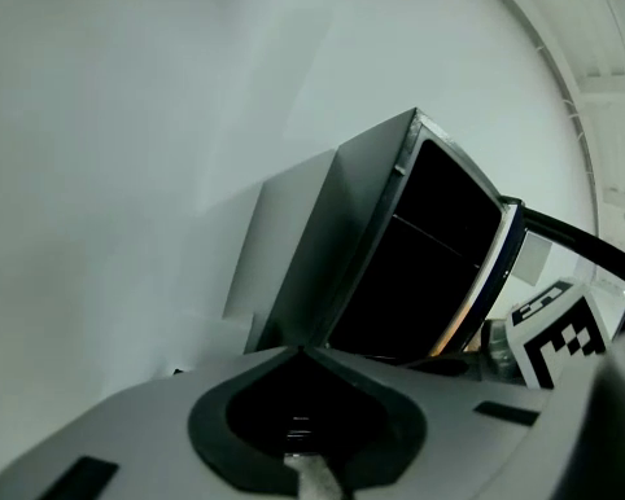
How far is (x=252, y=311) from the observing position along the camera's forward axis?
2.329 ft

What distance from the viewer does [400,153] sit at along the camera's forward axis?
0.911ft

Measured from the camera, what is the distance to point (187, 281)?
533 mm

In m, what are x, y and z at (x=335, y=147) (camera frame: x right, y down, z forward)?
(0.076, -0.330, 0.586)

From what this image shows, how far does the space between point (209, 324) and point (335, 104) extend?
84.2cm

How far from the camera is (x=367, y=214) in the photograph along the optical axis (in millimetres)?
316

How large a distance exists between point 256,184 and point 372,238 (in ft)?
1.183

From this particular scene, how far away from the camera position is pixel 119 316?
1.165 ft

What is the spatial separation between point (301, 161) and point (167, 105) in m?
0.406

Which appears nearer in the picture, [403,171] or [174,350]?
[403,171]

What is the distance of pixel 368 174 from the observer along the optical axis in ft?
1.150

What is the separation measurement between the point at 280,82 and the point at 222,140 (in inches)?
9.07

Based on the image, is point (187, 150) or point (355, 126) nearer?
point (187, 150)

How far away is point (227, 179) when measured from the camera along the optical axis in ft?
1.595

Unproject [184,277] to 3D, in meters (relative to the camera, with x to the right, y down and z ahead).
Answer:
(-0.392, 0.086, 0.527)

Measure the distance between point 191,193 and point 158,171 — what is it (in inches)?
4.06

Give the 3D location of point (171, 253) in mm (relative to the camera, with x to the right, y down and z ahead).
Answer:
(-394, 8, 470)

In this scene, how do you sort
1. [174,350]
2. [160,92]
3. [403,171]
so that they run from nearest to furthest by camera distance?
[403,171] → [160,92] → [174,350]

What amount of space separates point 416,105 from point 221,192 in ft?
2.448

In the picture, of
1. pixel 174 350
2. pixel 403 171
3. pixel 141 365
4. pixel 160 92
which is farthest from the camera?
pixel 174 350

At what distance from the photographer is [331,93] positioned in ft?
1.720

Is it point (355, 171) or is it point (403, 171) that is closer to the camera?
point (403, 171)

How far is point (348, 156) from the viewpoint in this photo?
48.6 cm
